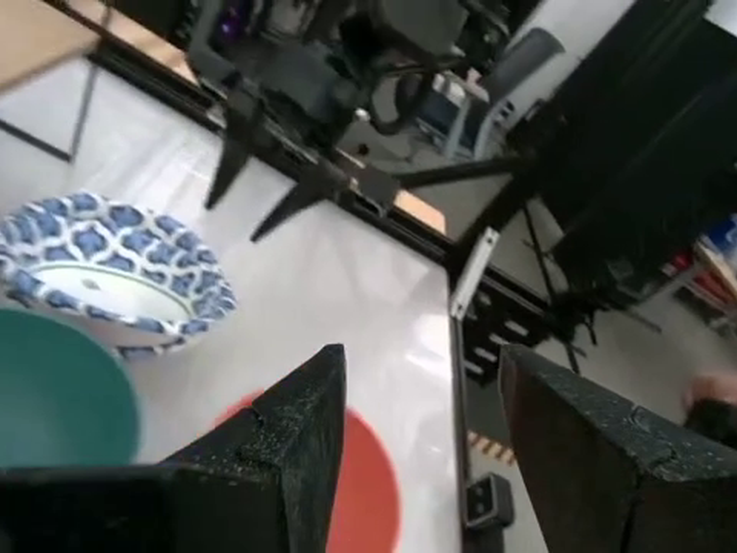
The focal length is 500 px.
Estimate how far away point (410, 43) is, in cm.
32.8
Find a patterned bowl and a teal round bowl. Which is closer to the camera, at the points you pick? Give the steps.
Patterned bowl: at (100, 261), depth ≈ 44.7 cm
Teal round bowl: at (8, 392), depth ≈ 30.4 cm
Comparison: 30.4 < 44.7
Answer: teal round bowl
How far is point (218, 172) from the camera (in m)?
0.389
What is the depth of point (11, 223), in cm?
36.3
